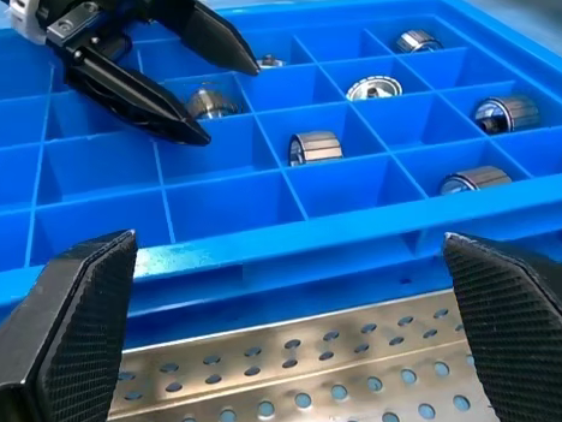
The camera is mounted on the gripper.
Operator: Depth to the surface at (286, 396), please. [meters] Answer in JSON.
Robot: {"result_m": 0.181}
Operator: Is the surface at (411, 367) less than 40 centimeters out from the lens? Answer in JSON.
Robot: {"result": true}
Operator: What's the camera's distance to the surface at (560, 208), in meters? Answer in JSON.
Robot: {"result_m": 0.198}
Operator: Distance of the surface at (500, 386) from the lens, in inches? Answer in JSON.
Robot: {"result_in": 3.4}
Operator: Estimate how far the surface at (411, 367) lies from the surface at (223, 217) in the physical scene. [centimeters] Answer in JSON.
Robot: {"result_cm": 10.2}
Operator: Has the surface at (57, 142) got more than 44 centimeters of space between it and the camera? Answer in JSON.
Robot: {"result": false}
